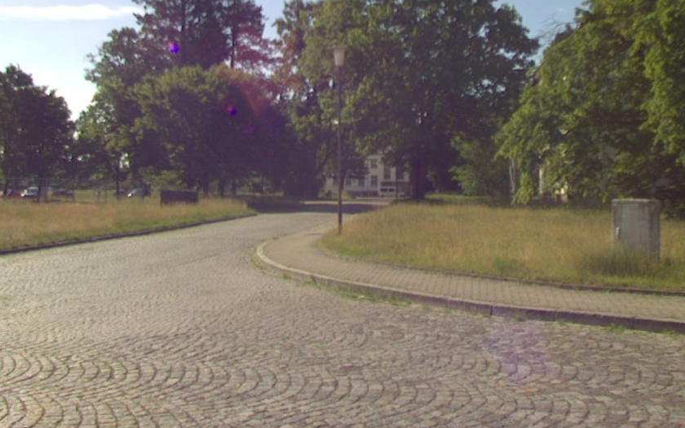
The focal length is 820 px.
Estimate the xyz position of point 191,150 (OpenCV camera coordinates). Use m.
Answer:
(-11.31, -4.60, 60.43)

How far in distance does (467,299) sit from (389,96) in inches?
1888

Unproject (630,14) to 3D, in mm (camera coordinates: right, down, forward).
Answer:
(9580, -6502, 27644)

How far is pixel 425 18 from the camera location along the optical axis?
58.1 metres

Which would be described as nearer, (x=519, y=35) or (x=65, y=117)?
(x=519, y=35)

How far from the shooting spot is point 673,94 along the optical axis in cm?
2452

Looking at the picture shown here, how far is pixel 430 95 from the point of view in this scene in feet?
188

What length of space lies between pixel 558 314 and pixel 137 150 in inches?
2221

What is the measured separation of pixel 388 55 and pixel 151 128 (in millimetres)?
19148

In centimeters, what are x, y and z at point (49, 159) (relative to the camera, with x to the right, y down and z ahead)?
(-2597, -469, 7058)

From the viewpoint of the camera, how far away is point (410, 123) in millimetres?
56374

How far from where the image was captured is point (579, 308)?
10.6 meters

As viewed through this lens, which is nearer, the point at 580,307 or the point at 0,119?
the point at 580,307

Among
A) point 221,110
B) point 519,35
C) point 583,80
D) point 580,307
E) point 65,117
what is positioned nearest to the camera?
point 580,307

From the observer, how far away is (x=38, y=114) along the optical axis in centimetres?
6512

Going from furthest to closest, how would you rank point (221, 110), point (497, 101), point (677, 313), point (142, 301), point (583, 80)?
point (221, 110)
point (497, 101)
point (583, 80)
point (142, 301)
point (677, 313)

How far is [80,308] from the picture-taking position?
36.3ft

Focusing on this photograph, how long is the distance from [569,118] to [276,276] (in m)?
15.5

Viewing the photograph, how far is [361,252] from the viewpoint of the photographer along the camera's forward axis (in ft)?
58.2

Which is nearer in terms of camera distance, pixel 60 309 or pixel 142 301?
pixel 60 309

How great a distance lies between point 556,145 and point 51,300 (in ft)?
65.7

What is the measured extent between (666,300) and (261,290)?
6299 millimetres

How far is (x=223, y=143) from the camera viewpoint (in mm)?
65970
